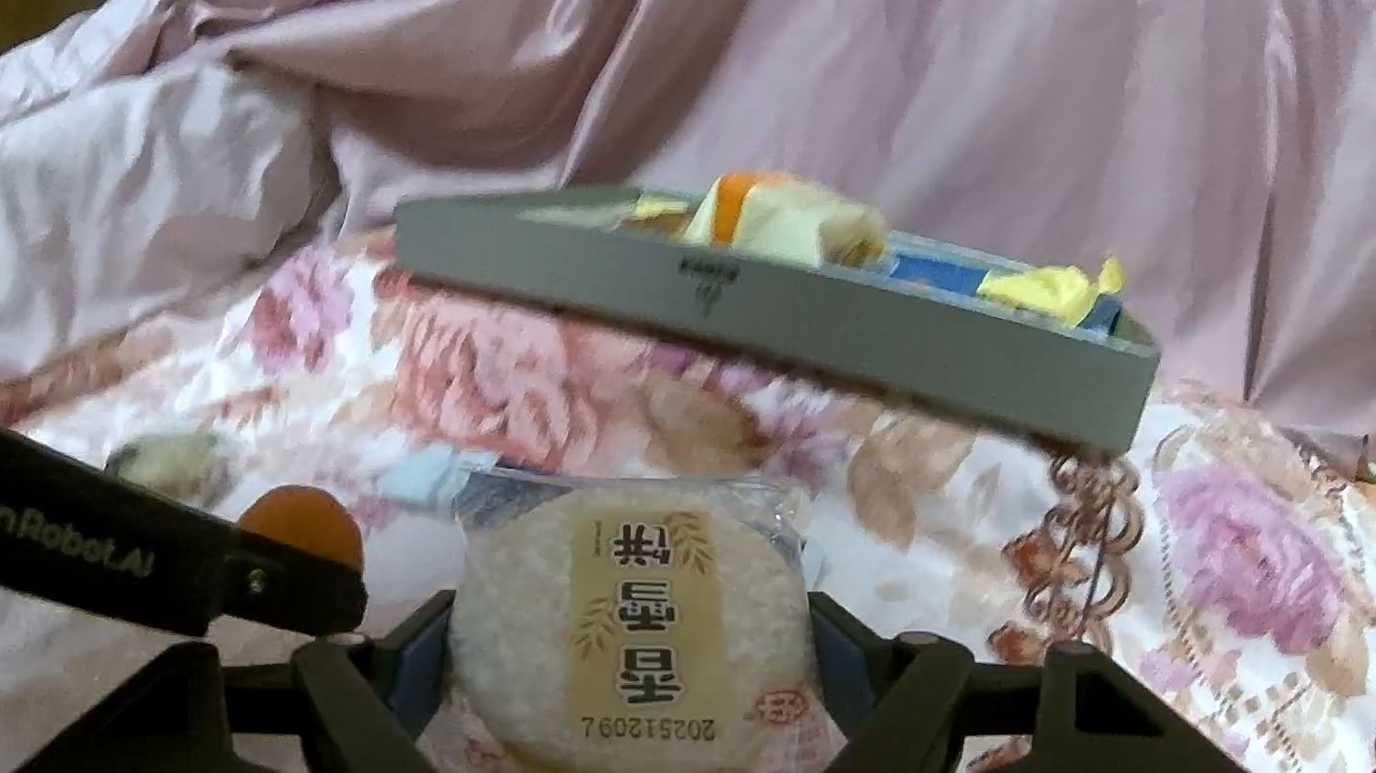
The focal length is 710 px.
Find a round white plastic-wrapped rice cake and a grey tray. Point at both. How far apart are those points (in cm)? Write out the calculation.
Round white plastic-wrapped rice cake: at (513, 606), depth ≈ 12.3 cm
Grey tray: at (981, 360), depth ≈ 21.3 cm
Gap across the image ≈ 14.7 cm
Depth gap = 21.3 - 12.3 = 9.0 cm
Distance = sqrt(gap across the image^2 + depth gap^2) = sqrt(14.7^2 + 9.0^2) = 17.2 cm
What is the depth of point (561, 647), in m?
0.117
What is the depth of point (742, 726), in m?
0.109
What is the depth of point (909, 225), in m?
0.509
